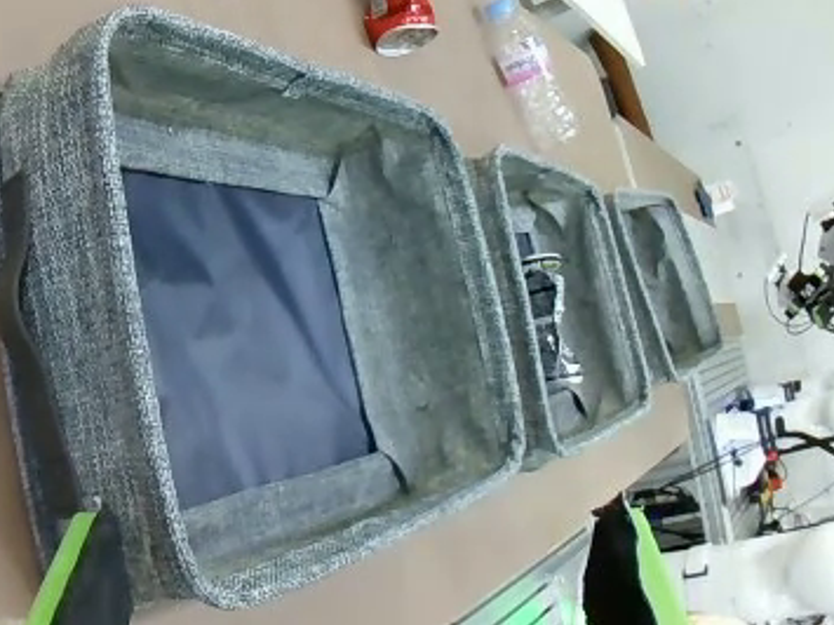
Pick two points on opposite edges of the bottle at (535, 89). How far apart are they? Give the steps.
Actual size ≈ 16.7 cm
Edge pixels: (496, 0), (558, 142)
Size in the image = sqrt((558 - 496)^2 + (142 - 0)^2) = 155 px
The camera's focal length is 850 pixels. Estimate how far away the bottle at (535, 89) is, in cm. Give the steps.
Depth = focal length * actual size / size in the image = 850 * 16.7 / 155 = 91.6 cm
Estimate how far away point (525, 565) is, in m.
0.64
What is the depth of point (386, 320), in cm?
52.7
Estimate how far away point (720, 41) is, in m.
3.65
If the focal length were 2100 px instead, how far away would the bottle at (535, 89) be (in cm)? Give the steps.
Depth = focal length * actual size / size in the image = 2100 * 16.7 / 155 = 226.3 cm
